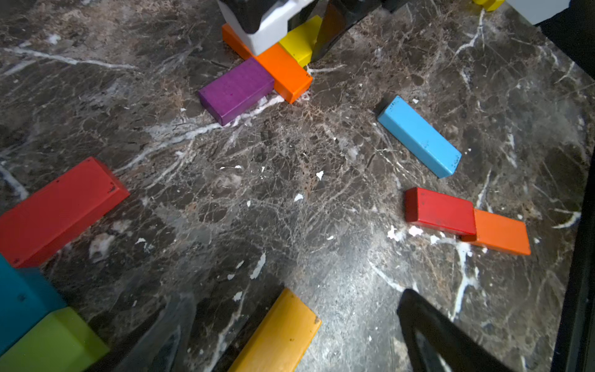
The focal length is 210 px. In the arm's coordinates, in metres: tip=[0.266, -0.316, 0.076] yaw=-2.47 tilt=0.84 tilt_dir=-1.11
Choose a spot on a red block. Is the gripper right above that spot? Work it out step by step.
Red block: pixel (437, 211)
Going straight down, the gripper lands at: (274, 284)
Offset right in the image ≈ 0.141 m
Offset up in the image ≈ 0.052 m
Image right, in the arm's axes = (cos(yaw), sin(yaw)) = (cos(-2.47), sin(-2.47)) = (-0.783, -0.622)
Image up, in the arm's axes = (-sin(yaw), cos(yaw)) = (0.622, -0.783)
Move = offset right × image right + offset up × image up = 0.141 × (-0.783, -0.622) + 0.052 × (0.622, -0.783) = (-0.078, -0.128) m
New position = tip + move = (0.266, -0.316) + (-0.078, -0.128) = (0.188, -0.444) m
Distance to move = √((-0.078)² + (-0.128)²) = 0.150 m
Lined up (within 0.02 m)? 0.150 ≥ 0.02, so no
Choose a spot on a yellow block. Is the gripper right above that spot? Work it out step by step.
Yellow block: pixel (277, 345)
Going straight down, the gripper lands at: (274, 284)
Offset right in the image ≈ 0.001 m
Offset up in the image ≈ -0.030 m
Image right, in the arm's axes = (cos(yaw), sin(yaw)) = (cos(-2.47), sin(-2.47)) = (-0.783, -0.622)
Image up, in the arm's axes = (-sin(yaw), cos(yaw)) = (0.622, -0.783)
Move = offset right × image right + offset up × image up = 0.001 × (-0.783, -0.622) + (-0.030) × (0.622, -0.783) = (-0.019, 0.023) m
New position = tip + move = (0.266, -0.316) + (-0.019, 0.023) = (0.247, -0.293) m
Distance to move = √((-0.019)² + 0.023²) = 0.030 m
Lined up (within 0.02 m)? 0.030 ≥ 0.02, so no
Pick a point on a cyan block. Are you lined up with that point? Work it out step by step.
Cyan block: pixel (399, 118)
Going straight down, the gripper lands at: (274, 284)
Offset right in the image ≈ 0.118 m
Offset up in the image ≈ 0.137 m
Image right, in the arm's axes = (cos(yaw), sin(yaw)) = (cos(-2.47), sin(-2.47)) = (-0.783, -0.622)
Image up, in the arm's axes = (-sin(yaw), cos(yaw)) = (0.622, -0.783)
Move = offset right × image right + offset up × image up = 0.118 × (-0.783, -0.622) + 0.137 × (0.622, -0.783) = (-0.007, -0.181) m
New position = tip + move = (0.266, -0.316) + (-0.007, -0.181) = (0.259, -0.497) m
Distance to move = √((-0.007)² + (-0.181)²) = 0.181 m
Lined up (within 0.02 m)? 0.181 ≥ 0.02, so no
